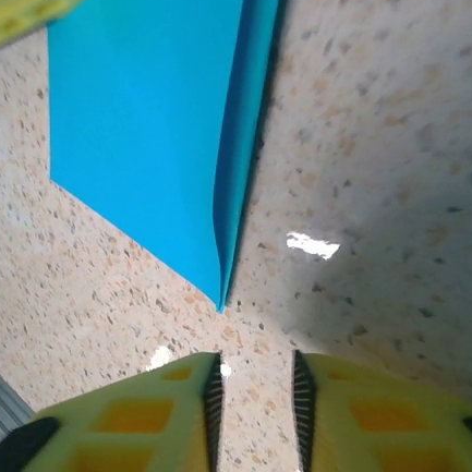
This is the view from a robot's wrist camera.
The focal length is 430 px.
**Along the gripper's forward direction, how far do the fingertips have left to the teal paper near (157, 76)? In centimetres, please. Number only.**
4.6

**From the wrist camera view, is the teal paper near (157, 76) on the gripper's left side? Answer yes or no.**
yes

